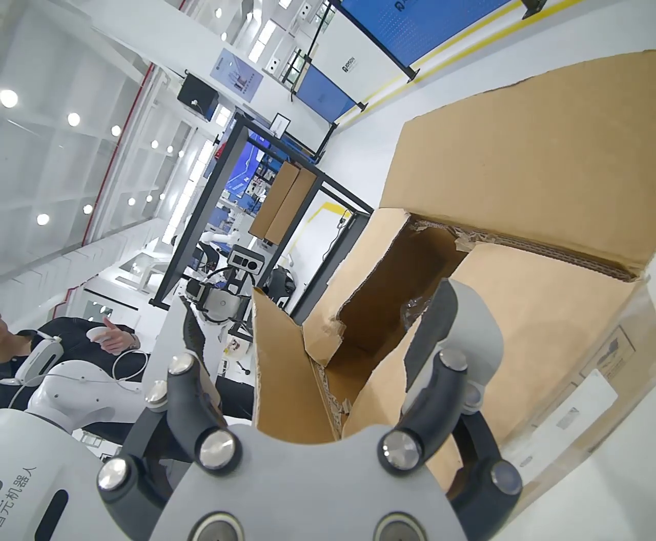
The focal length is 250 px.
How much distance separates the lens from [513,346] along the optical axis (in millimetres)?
153

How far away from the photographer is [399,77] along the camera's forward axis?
2899mm

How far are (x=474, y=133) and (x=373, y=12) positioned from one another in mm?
3061

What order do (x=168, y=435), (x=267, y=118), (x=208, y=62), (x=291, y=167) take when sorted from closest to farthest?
(x=168, y=435), (x=291, y=167), (x=208, y=62), (x=267, y=118)

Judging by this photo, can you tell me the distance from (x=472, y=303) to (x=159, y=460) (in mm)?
107

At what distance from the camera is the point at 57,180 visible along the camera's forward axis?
3.272 m

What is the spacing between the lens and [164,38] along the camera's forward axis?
2.897 metres

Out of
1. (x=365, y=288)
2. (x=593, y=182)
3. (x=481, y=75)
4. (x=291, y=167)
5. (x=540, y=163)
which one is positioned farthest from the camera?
(x=481, y=75)

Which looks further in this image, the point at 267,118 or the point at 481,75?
the point at 267,118

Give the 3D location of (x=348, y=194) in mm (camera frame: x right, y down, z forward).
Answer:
(91, -273, 969)

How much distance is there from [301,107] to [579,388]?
470.5 cm

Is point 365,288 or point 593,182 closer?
point 593,182

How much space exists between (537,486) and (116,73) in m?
5.541

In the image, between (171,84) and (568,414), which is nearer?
(568,414)

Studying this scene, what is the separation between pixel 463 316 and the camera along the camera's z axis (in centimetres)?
8.1

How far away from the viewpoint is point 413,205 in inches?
11.71

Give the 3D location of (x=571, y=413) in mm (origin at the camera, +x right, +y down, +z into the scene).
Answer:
(151, 91, 140)

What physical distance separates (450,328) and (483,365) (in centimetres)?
1.4

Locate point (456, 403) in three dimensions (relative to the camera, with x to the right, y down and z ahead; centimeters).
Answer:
(3.5, 3.7, 6.5)

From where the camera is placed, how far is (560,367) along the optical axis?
0.127 m

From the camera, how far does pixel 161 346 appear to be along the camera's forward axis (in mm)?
89

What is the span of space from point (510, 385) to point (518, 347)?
0.024m

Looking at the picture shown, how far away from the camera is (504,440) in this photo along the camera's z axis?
0.136 metres
